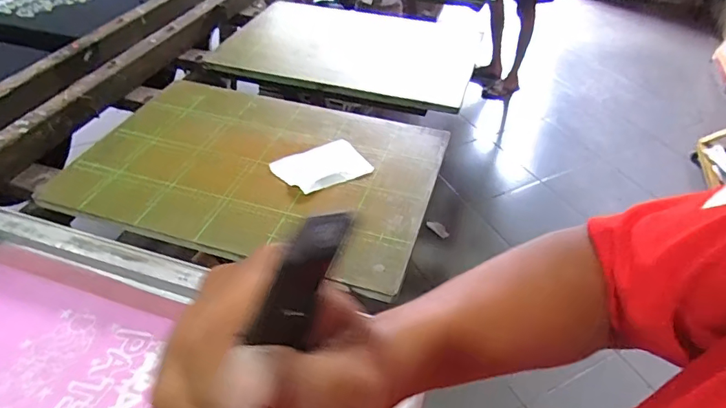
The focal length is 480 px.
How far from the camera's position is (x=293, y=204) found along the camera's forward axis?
0.76 m

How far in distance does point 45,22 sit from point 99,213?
2.624 ft

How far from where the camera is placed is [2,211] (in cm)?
69.1

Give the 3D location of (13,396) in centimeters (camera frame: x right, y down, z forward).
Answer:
(-37.8, 20.7, 52.3)

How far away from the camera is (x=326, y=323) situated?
0.16 m

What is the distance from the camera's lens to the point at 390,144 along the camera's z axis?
34.99 inches

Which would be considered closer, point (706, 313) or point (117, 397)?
point (706, 313)

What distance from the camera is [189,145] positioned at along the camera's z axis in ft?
2.86

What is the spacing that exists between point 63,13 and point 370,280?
1138mm

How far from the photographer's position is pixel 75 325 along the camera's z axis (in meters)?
0.59

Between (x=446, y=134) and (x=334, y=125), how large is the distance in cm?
21.1

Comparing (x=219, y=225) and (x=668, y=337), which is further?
(x=219, y=225)

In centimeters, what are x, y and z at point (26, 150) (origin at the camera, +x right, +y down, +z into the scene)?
(-56.0, -8.8, 80.5)

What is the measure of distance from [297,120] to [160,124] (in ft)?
0.84

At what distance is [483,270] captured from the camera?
1.003ft

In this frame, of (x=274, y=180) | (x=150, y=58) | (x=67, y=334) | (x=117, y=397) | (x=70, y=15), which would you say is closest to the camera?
(x=117, y=397)

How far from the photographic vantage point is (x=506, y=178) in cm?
278.0

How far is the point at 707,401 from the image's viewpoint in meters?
0.23

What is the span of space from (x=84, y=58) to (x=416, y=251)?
1.34 m

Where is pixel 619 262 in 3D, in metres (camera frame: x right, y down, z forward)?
(0.156, 0.036, 0.294)

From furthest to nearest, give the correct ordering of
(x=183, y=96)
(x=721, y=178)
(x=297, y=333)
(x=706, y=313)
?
(x=721, y=178), (x=183, y=96), (x=706, y=313), (x=297, y=333)

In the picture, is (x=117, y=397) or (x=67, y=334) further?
(x=67, y=334)

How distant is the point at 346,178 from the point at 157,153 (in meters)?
0.35
